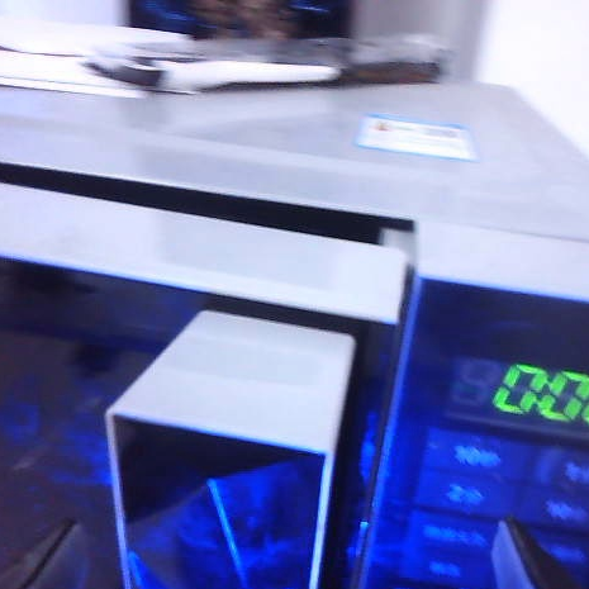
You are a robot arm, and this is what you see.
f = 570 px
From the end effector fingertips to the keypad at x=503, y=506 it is 9cm.
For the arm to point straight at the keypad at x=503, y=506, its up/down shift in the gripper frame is 5cm down.
